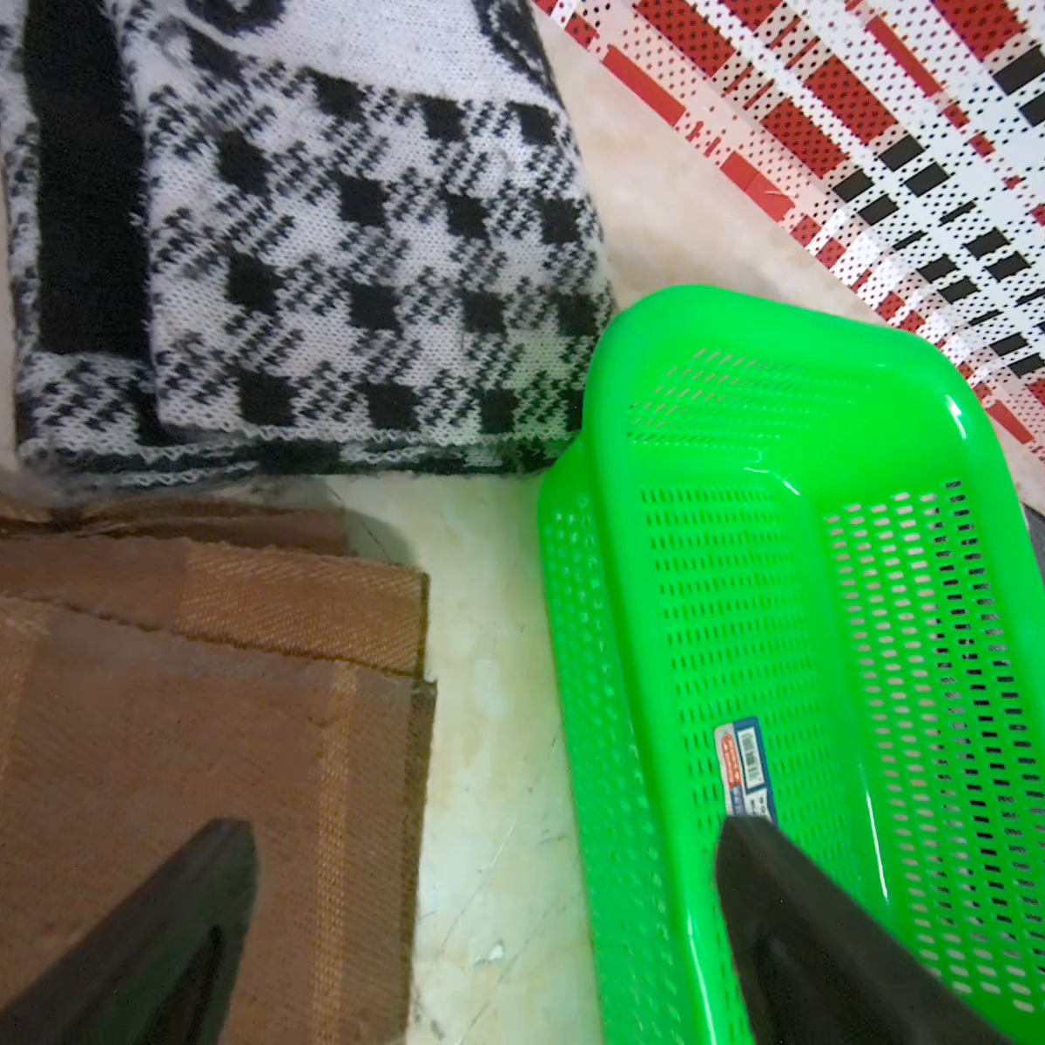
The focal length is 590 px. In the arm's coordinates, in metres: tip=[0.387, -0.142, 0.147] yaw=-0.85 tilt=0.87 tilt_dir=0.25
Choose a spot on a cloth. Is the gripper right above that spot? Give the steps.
Cloth: at (309, 266)
Going straight down, the gripper lands at: (323, 776)
Gap right in the picture: about -0.019 m
Gap up in the picture: about 0.158 m
Picture right, in the arm's axes = (cos(yaw), sin(yaw)) = (cos(-0.85), sin(-0.85)) = (0.660, -0.751)
Picture up, in the arm's axes = (-sin(yaw), cos(yaw)) = (0.751, 0.660)
Move = gap right * picture right + gap up * picture up = -0.019 * (0.660, -0.751) + 0.158 * (0.751, 0.660) = (0.106, 0.119) m
New position = tip + move = (0.387, -0.142) + (0.106, 0.119) = (0.493, -0.023) m
Distance to move = sqrt(0.106^2 + 0.119^2) = 0.159 m
Lined up (within 0.02 m)? 0.159 >= 0.02, so no
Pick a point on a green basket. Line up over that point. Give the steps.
Green basket: at (802, 625)
Going straight down, the gripper lands at: (323, 776)
Gap right in the picture: about 0.277 m
Gap up in the picture: about 0.060 m
Picture right, in the arm's axes = (cos(yaw), sin(yaw)) = (cos(-0.85), sin(-0.85)) = (0.660, -0.751)
Picture up, in the arm's axes = (-sin(yaw), cos(yaw)) = (0.751, 0.660)
Move = gap right * picture right + gap up * picture up = 0.277 * (0.660, -0.751) + 0.060 * (0.751, 0.660) = (0.228, -0.168) m
New position = tip + move = (0.387, -0.142) + (0.228, -0.168) = (0.615, -0.310) m
Distance to move = sqrt(0.228^2 + (-0.168)^2) = 0.283 m
Lined up before the move (within 0.02 m)? 0.283 >= 0.02, so no
